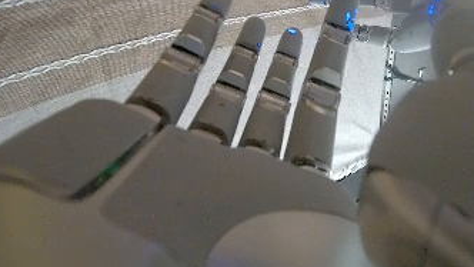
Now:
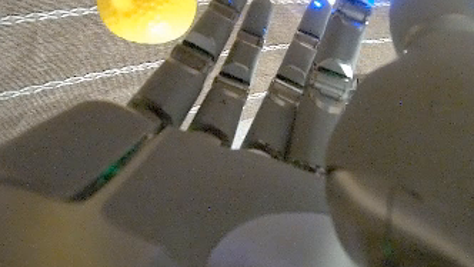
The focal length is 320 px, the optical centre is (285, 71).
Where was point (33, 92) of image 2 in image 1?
[15, 5]
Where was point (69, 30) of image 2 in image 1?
out of view
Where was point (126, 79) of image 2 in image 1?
out of view
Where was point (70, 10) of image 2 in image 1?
out of view
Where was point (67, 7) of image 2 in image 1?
out of view
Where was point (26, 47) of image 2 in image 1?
out of view
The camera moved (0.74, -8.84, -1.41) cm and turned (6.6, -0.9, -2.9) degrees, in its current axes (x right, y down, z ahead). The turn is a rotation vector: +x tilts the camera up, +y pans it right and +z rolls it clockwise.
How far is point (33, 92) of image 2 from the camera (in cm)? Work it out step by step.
In image 1: (15, 5)
Lens distortion: small, but non-square pixels can throw off triangulation
Depth by eye ~ 51.6 cm
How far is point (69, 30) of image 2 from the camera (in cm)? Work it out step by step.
In image 1: out of view, so can't triangulate
Depth by eye ~ 52.9 cm
